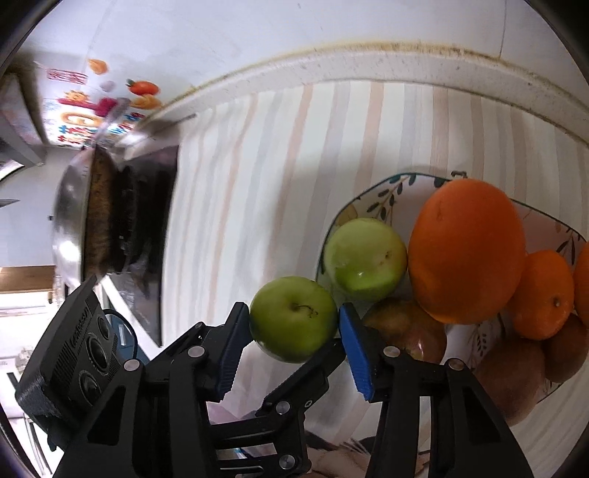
Could you check if the black hob at pixel x=147, y=221 is closer to the camera than 28 inches? Answer: yes
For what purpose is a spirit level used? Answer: A spirit level is used to check whether a surface is horizontal or vertical.
camera-to-striped mat at pixel x=258, y=184 minus camera-to-patterned bowl at pixel x=368, y=195? Answer: The striped mat at pixel x=258, y=184 is 3.4 inches farther back.
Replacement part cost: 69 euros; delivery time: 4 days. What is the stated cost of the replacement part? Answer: The replacement part costs 69 euros.
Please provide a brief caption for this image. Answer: Gripper Holding a Green Apple
depth of the surface at x=222, y=422 Answer: Around 12.2 inches.
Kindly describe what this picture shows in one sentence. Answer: A black gripper holds a green apple beside a patterned dish of assorted fruit on a striped surface, with a hob and metal cookware to the left.
The surface at x=450, y=353 is less than 2 inches from camera, true? Answer: no
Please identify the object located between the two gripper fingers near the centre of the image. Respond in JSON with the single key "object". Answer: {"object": "green apple"}
